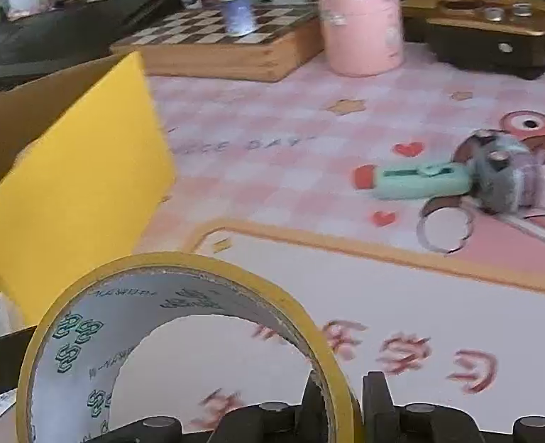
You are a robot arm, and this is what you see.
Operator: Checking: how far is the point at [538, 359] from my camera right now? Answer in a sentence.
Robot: I'd estimate 23.9 cm.
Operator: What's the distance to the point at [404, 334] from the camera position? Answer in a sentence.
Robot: It's 27.3 cm away.
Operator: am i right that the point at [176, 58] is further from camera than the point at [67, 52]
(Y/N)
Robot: N
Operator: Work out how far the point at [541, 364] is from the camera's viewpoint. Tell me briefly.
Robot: Maybe 23.6 cm.
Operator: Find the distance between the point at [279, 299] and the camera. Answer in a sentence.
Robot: That's 11.0 cm.
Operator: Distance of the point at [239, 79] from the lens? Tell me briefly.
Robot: Somewhere near 59.3 cm.
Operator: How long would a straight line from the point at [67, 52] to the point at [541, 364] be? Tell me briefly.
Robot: Best guess: 78.1 cm.
